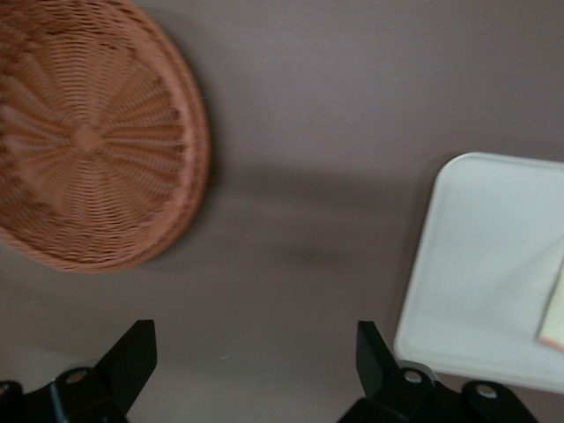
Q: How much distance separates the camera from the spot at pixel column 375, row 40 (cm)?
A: Its depth is about 33.5 cm.
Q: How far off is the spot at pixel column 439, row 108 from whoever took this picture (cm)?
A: I'd estimate 34.5 cm.
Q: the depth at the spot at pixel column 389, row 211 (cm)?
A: About 38.1 cm.
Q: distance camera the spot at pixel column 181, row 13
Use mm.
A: About 347 mm.
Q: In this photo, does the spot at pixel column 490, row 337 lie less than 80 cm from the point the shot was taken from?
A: yes
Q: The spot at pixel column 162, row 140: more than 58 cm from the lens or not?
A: no
